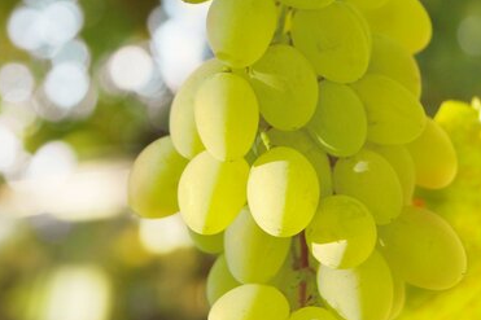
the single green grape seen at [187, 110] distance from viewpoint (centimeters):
39.8
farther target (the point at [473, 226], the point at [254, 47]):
point at [473, 226]
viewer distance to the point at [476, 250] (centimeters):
45.0
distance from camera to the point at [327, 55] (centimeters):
39.3
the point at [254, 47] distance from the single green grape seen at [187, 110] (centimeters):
2.9
